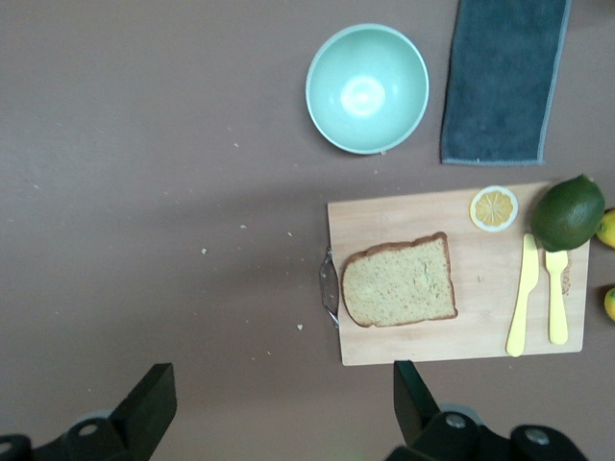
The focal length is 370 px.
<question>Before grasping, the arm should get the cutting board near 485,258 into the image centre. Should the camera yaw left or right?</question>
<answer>right</answer>
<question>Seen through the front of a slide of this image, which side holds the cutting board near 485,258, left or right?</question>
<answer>right</answer>
